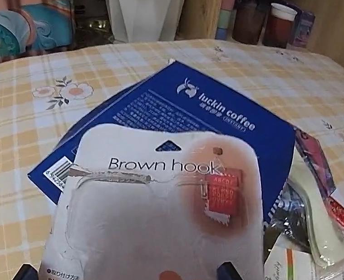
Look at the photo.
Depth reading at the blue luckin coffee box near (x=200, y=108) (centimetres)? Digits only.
19.7
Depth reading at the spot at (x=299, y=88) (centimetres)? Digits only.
42.2
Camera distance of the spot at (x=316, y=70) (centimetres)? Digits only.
53.3
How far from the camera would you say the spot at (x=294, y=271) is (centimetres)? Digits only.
16.1
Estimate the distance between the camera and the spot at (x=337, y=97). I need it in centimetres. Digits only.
44.7
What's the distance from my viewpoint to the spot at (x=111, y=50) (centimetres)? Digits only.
40.6
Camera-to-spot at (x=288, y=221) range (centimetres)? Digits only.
18.5
